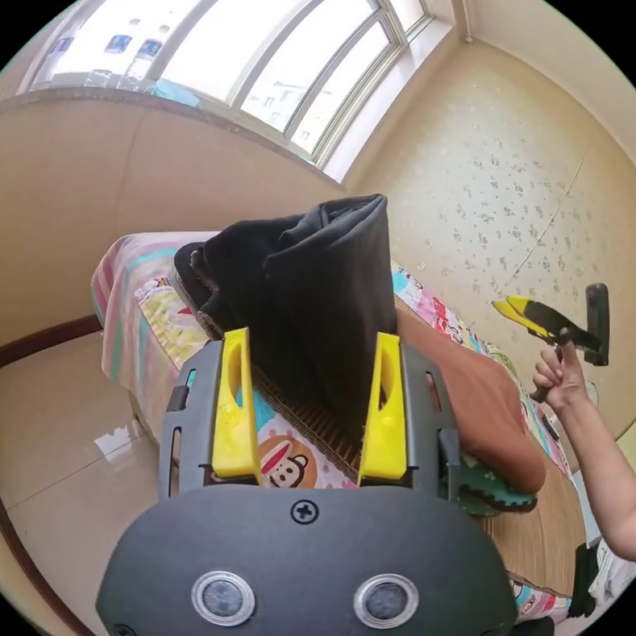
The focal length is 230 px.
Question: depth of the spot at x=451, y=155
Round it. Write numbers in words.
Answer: Six feet

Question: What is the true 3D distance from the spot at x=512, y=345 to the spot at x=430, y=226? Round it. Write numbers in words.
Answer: Five feet

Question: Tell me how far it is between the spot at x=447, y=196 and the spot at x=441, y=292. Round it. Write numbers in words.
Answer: Three feet

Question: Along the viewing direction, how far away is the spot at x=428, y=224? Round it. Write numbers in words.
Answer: Seven feet

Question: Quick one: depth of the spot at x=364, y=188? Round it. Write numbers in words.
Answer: Seven feet

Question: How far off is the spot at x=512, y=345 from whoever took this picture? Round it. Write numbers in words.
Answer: Six feet

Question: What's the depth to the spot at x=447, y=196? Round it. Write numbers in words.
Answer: Six feet

